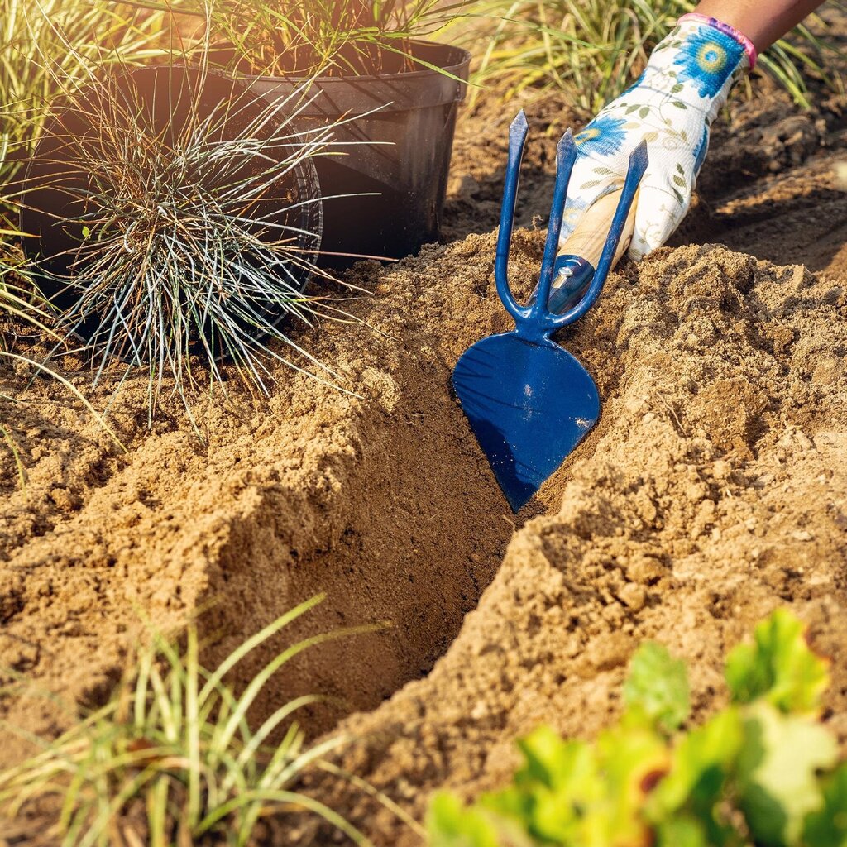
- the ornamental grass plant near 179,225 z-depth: 75 cm
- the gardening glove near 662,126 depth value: 86 cm
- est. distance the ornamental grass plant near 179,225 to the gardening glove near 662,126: 34 cm
